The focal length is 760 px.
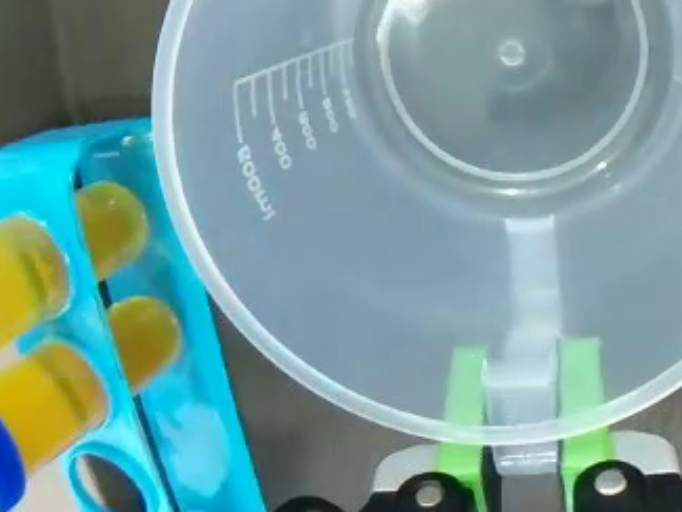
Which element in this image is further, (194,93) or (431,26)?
(431,26)

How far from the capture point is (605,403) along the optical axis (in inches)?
4.44

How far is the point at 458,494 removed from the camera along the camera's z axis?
0.349 ft

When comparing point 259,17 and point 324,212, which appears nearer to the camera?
point 259,17

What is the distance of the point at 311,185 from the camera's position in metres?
0.15

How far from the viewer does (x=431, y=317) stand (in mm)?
147

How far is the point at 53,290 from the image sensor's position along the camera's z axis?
19.7 cm

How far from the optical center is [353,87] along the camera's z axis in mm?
182

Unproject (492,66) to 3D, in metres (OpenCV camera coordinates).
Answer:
(0.039, -0.049, 0.190)

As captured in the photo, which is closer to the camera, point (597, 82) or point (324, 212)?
point (324, 212)

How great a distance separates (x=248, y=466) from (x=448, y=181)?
135 mm

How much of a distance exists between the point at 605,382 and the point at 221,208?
0.07 meters

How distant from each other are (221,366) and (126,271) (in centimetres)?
4.8

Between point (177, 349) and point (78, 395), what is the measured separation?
0.149ft

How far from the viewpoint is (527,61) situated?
187 mm

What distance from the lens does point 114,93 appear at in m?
0.24

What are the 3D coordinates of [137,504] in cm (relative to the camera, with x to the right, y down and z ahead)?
(-6.8, 8.1, 23.7)
